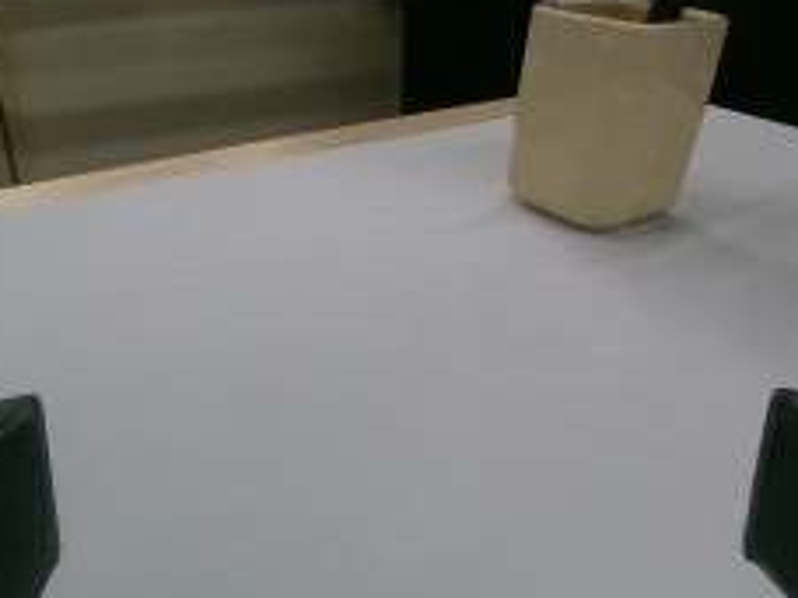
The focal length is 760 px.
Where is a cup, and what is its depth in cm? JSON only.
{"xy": [610, 113], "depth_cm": 38.3}
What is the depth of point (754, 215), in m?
0.452
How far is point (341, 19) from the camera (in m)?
1.687
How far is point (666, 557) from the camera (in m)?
0.225
